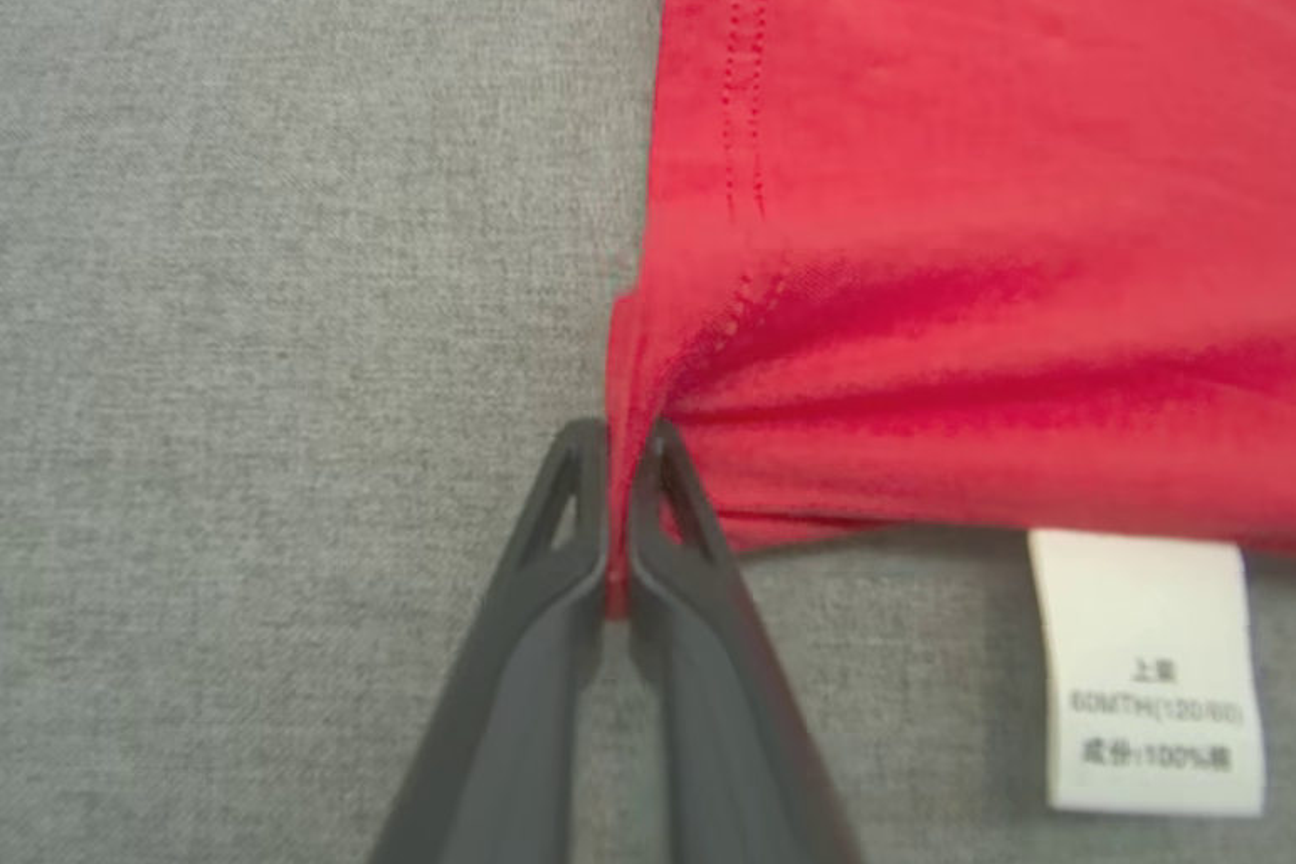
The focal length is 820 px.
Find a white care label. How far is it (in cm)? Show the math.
Location: (1155, 728)
Edge pixels: (1138, 539), (1159, 814)
Apparent size = sqrt((1159 - 1138)^2 + (814 - 539)^2) = 276 px
True size: about 3.5 cm
Distance from the camera = focal length * true size / apparent size = 820 * 3.5 / 276 = 10.4 cm
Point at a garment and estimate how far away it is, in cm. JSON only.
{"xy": [1155, 236], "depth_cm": 13.1}
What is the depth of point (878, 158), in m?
0.139
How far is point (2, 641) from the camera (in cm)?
10.6
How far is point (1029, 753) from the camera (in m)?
0.104
